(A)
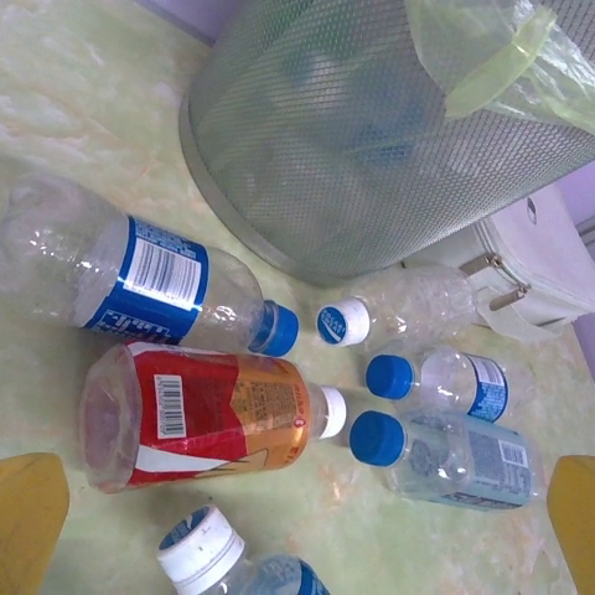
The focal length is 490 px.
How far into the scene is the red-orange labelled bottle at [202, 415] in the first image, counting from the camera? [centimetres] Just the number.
19.7
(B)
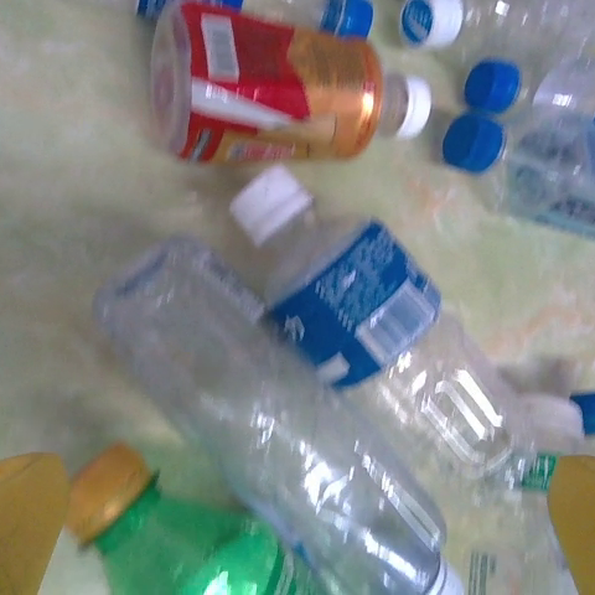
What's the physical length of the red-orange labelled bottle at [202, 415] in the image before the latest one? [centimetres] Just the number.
12.9
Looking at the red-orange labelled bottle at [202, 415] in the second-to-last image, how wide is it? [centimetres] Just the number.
5.3
